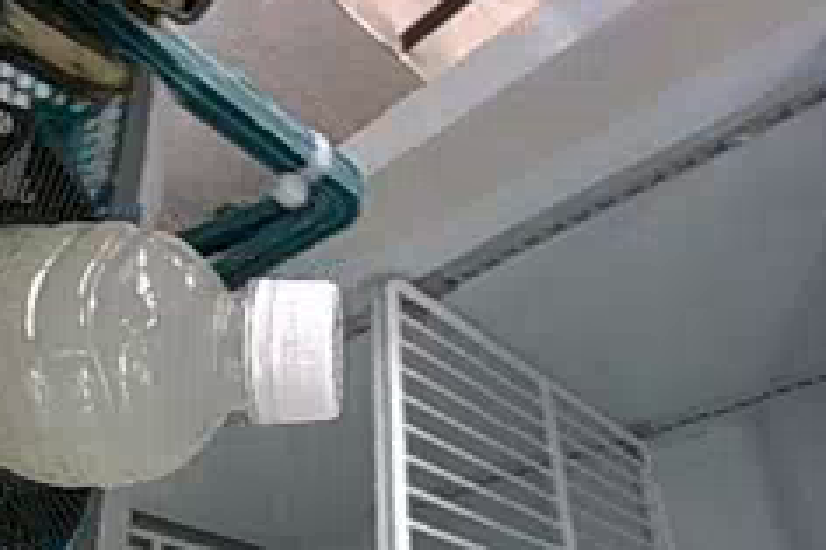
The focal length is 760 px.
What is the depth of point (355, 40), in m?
1.176
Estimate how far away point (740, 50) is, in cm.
31.0
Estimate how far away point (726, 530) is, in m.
0.578
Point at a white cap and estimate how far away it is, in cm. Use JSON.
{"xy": [295, 348], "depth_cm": 15.6}
